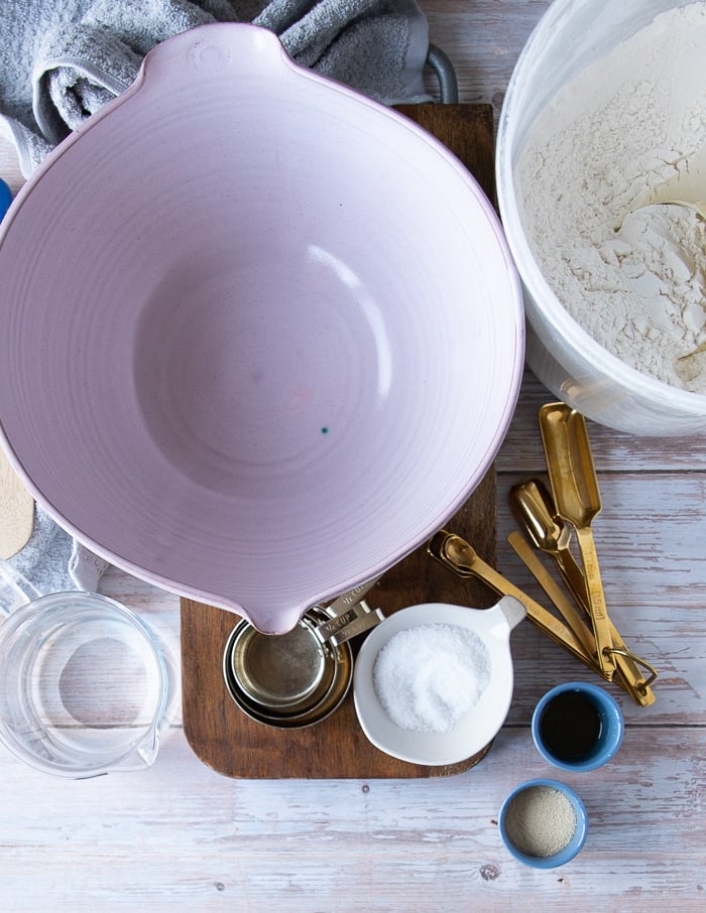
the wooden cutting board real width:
16.4 centimetres
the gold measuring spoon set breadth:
7.8 centimetres
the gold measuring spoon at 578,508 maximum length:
15.4 centimetres
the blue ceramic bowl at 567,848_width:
4.8 centimetres
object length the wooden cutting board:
37.5 centimetres
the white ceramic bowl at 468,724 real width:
8.4 centimetres
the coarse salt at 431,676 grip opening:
6.4 centimetres
